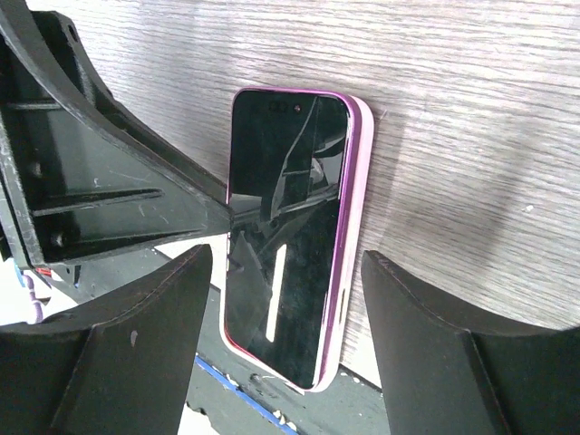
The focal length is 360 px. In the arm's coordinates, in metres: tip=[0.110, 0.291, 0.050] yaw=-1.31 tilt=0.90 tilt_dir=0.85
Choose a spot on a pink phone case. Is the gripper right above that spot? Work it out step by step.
Pink phone case: at (361, 121)
Going straight down, the gripper lands at: (302, 252)
Gap right in the picture ~ 0.024 m
Gap up in the picture ~ 0.057 m
Picture right, in the arm's axes = (cos(yaw), sin(yaw)) = (cos(-1.31), sin(-1.31)) = (0.258, -0.966)
Picture up, in the arm's axes = (-sin(yaw), cos(yaw)) = (0.966, 0.258)
Move = gap right * picture right + gap up * picture up = 0.024 * (0.258, -0.966) + 0.057 * (0.966, 0.258) = (0.061, -0.008) m
New position = tip + move = (0.110, 0.291) + (0.061, -0.008) = (0.171, 0.283) m
Distance to move = sqrt(0.061**2 + (-0.008)**2) = 0.062 m
Lined up (within 0.02 m)? 0.062 >= 0.02, so no
